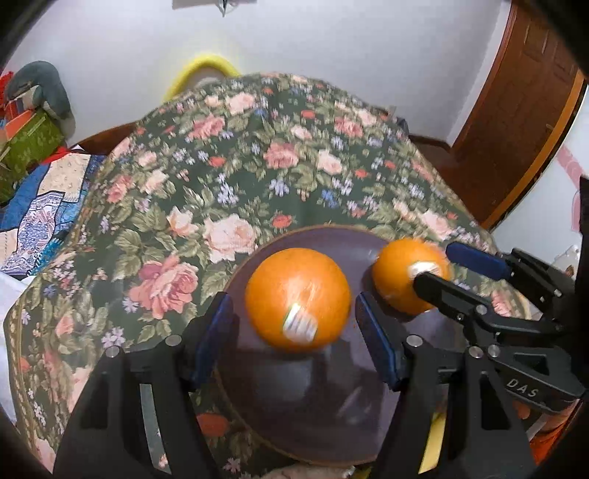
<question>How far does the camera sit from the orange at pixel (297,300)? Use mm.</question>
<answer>112</answer>
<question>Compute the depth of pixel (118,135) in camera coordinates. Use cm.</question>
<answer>48.6</answer>
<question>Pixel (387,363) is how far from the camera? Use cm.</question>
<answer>6.5</answer>
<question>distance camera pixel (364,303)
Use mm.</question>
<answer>99</answer>
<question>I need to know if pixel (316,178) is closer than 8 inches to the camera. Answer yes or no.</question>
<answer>No.</answer>
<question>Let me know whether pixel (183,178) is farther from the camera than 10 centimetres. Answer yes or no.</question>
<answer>Yes.</answer>
